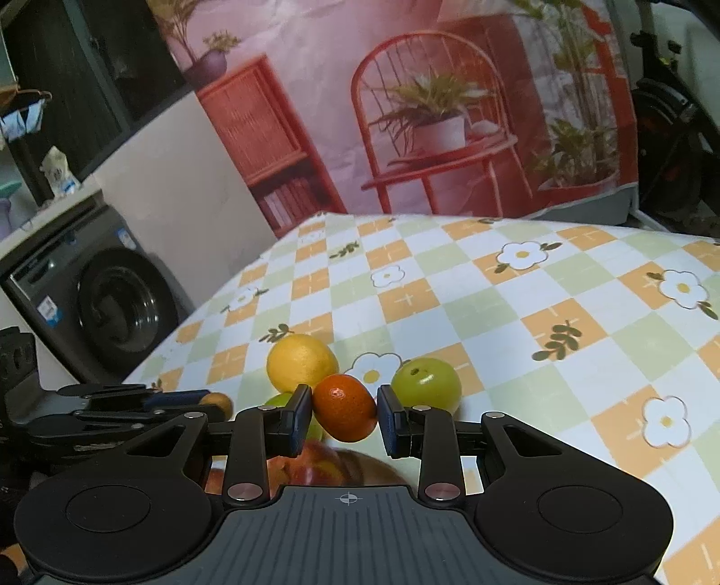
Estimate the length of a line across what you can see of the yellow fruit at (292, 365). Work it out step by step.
Physical size ≈ 5.5 cm
Endpoints: (270, 380), (325, 345)
Size in the image = √((325 − 270)² + (380 − 345)²) = 65 px
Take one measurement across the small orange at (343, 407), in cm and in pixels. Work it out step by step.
Physical size ≈ 3.2 cm
Endpoints: (324, 379), (364, 438)
Size in the image = √((364 − 324)² + (438 − 379)²) = 71 px
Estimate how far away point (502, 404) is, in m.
0.21
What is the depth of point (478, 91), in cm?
68.4
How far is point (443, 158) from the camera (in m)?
0.80
